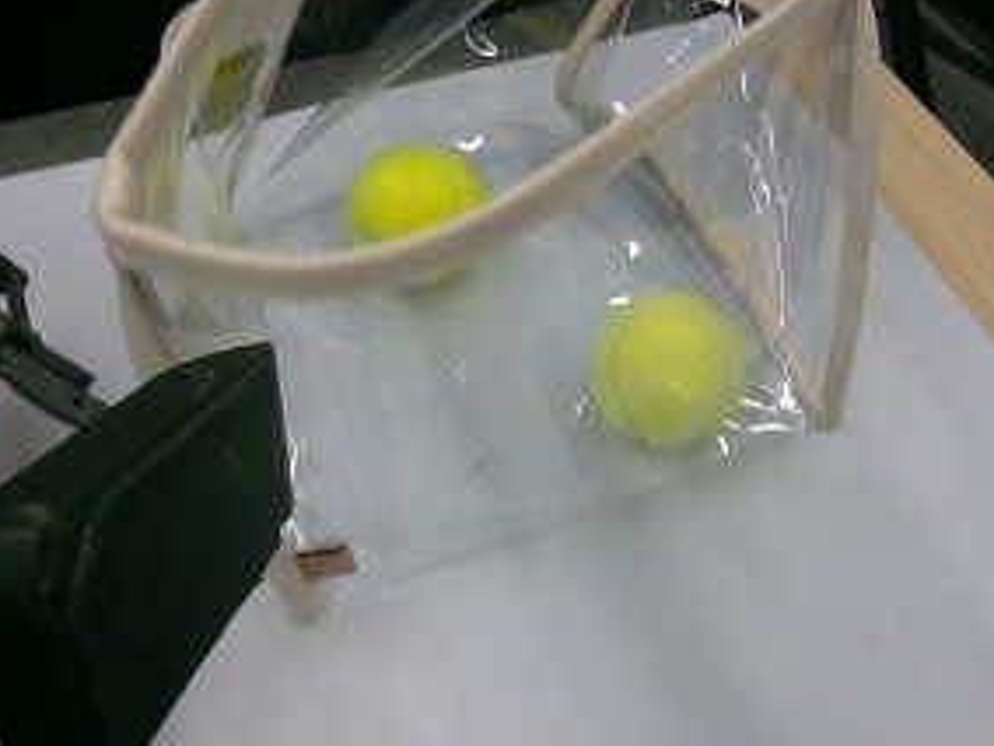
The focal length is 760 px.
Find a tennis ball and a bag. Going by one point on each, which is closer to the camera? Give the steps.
Tennis ball: at (666, 348), depth ~ 30.1 cm
Bag: at (558, 351), depth ~ 37.0 cm
Comparison: 30.1 < 37.0
Answer: tennis ball
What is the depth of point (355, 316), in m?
0.38
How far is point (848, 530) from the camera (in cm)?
32.9
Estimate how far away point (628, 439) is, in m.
0.35
